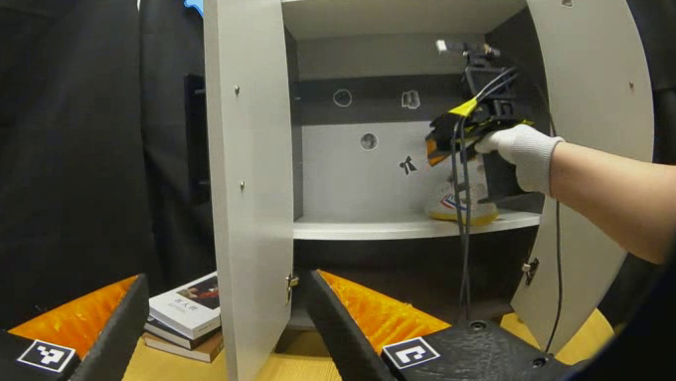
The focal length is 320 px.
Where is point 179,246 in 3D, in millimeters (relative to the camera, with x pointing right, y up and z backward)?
(-582, -260, -1089)

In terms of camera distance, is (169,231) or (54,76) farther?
(169,231)

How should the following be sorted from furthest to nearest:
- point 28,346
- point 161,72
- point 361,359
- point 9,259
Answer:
point 161,72, point 9,259, point 361,359, point 28,346

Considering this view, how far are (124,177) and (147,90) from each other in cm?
39.5

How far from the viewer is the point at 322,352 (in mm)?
579

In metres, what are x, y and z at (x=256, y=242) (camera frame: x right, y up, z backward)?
(-0.083, -0.064, -0.326)

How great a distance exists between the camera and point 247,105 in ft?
0.94

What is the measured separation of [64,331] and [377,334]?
111 mm

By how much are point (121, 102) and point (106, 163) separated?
0.26 meters

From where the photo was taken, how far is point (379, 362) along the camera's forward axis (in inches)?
3.49

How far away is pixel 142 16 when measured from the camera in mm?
903

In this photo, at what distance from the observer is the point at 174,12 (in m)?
0.91

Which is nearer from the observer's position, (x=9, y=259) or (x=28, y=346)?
(x=28, y=346)

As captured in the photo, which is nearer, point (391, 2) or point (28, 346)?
point (28, 346)

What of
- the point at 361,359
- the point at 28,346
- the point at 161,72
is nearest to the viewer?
the point at 28,346

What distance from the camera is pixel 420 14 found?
1.904 feet

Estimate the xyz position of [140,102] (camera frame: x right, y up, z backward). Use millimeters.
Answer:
(-725, 364, -973)

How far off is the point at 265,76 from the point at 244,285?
27.0cm

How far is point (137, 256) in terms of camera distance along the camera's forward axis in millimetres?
950

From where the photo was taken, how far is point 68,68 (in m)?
0.64

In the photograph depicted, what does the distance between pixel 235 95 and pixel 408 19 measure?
1.783 feet

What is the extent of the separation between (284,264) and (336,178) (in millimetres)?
361

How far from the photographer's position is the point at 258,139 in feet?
1.06
